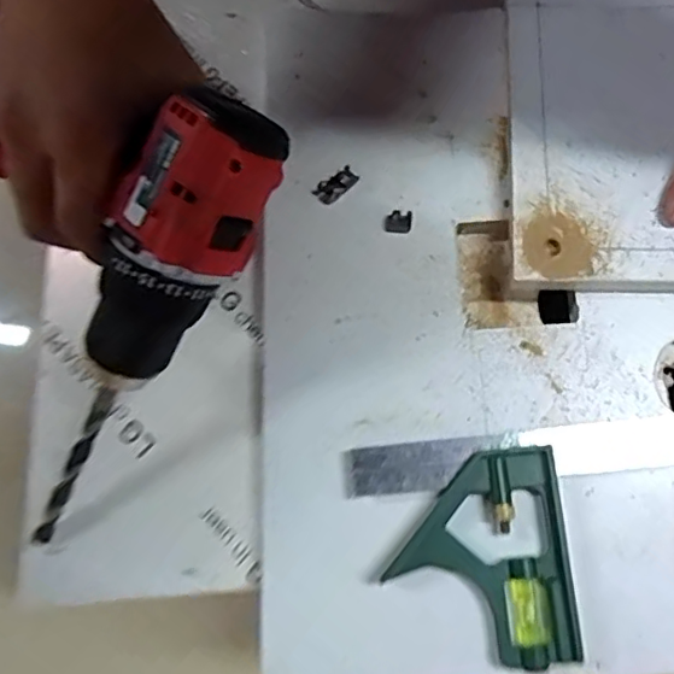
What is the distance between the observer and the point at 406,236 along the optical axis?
0.40 m

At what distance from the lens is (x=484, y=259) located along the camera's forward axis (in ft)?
1.33

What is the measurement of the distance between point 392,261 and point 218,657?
54.5cm

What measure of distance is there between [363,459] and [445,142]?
0.20 meters

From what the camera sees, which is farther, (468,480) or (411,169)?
(411,169)

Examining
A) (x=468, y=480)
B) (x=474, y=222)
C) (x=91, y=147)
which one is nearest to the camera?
(x=91, y=147)

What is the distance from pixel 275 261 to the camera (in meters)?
0.40

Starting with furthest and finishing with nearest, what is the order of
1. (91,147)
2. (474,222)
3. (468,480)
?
1. (474,222)
2. (468,480)
3. (91,147)

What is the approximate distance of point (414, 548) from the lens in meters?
0.34

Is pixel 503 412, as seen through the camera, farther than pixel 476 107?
No

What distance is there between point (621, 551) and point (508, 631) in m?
0.07

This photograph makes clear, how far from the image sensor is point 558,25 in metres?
0.40

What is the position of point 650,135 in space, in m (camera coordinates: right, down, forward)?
(0.187, -0.120, 0.376)

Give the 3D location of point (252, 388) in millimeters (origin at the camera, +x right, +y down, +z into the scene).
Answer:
(-47, 29, 408)

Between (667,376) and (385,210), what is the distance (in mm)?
194

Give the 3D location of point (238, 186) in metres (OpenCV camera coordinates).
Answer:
(-0.043, -0.068, 0.306)

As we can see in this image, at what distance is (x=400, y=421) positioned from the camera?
1.224 ft

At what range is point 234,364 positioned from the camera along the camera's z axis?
16.32 inches

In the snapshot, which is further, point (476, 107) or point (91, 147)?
point (476, 107)

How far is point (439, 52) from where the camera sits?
1.383ft

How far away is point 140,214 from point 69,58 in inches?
2.94

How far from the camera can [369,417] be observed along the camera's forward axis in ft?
1.24

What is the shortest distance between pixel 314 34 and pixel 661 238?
0.26 metres
